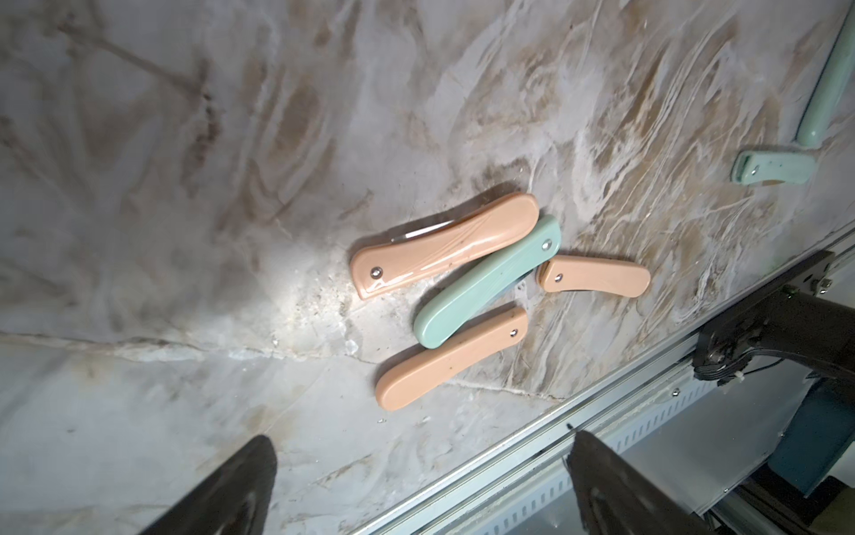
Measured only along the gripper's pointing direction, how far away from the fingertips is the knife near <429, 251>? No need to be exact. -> Approx. 0.07 m.
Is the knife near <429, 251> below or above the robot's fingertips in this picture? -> Above.
